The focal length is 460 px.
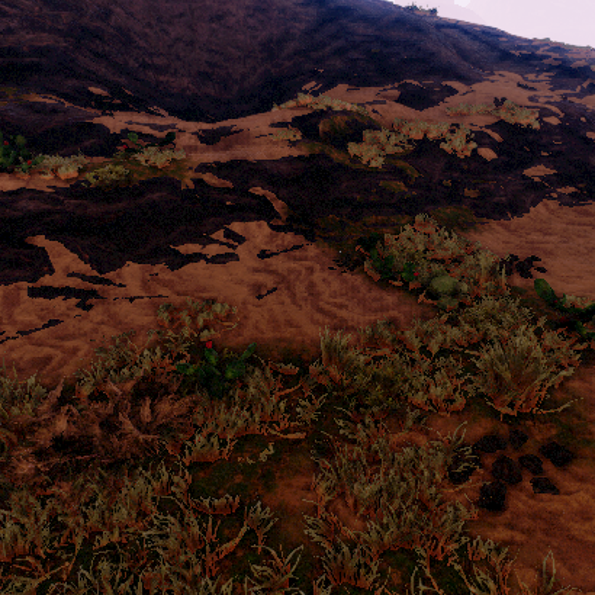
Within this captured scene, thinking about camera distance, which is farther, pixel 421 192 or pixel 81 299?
pixel 421 192

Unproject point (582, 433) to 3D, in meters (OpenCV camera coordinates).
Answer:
(1.90, 0.89, 3.10)

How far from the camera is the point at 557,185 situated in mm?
8994

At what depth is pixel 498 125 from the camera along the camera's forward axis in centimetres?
1034

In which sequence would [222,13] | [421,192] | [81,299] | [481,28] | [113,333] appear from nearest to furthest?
[113,333] → [81,299] → [421,192] → [222,13] → [481,28]

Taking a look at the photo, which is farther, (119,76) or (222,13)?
(222,13)

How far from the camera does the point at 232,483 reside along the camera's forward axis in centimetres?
301

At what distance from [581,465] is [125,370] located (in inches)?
133

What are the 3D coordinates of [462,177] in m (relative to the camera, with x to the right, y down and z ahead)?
(3.27, -2.39, 8.80)

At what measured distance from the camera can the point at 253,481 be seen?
9.97ft

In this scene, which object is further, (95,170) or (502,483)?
(95,170)

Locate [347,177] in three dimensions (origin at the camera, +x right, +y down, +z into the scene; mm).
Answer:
(891, -2130, 7943)

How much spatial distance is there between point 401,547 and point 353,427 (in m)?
0.94

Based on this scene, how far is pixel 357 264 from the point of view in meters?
6.07

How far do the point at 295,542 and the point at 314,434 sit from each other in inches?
34.0

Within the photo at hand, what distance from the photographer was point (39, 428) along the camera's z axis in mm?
3295

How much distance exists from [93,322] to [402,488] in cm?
347

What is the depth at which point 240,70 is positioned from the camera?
14094 mm

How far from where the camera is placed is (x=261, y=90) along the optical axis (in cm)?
1380

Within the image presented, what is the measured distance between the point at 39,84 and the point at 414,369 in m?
9.95

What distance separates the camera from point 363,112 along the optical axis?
10.5 metres

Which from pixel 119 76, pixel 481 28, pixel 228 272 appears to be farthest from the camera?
pixel 481 28

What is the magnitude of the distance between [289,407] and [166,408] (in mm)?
930
